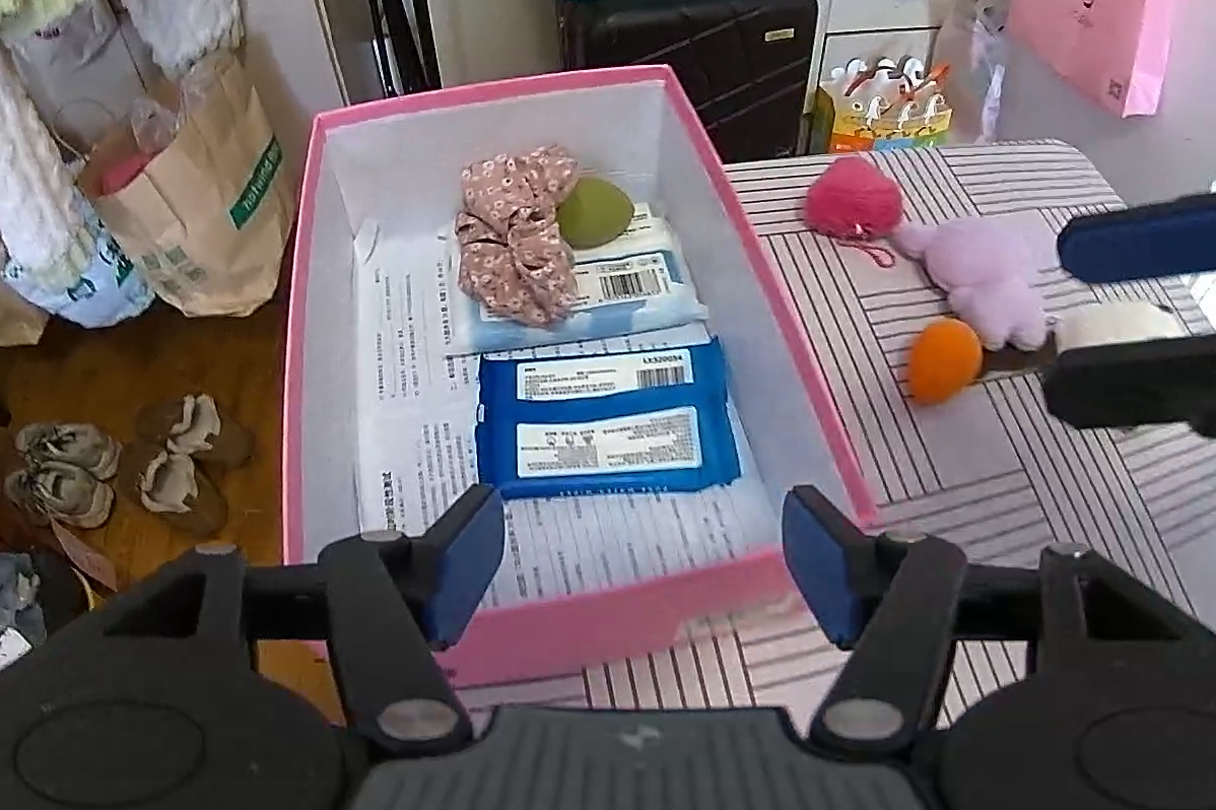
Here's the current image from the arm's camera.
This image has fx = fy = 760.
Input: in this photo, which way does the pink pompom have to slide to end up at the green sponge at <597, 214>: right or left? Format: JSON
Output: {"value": "left"}
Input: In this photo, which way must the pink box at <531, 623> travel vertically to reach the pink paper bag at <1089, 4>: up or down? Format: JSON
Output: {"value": "up"}
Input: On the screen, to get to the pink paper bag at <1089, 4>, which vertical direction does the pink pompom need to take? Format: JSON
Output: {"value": "up"}
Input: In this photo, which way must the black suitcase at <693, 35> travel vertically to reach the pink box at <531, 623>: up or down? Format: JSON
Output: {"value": "down"}
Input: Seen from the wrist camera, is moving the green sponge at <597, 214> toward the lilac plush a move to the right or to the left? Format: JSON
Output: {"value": "right"}
